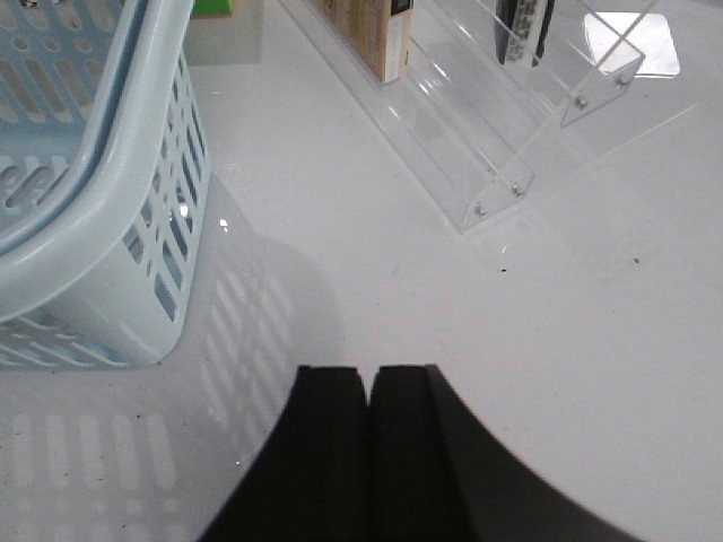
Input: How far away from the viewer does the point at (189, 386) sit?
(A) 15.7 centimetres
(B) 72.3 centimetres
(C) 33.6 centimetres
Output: C
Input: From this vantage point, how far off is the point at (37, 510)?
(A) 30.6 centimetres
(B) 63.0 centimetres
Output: A
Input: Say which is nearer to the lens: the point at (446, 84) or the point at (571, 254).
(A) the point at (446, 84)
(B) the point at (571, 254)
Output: B
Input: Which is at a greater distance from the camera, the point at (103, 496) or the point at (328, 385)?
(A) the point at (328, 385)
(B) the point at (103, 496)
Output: B
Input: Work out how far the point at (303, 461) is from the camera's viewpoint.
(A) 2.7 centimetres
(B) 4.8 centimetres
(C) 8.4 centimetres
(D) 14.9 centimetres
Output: C
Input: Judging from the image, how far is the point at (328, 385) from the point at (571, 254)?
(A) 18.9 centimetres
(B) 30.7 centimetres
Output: B
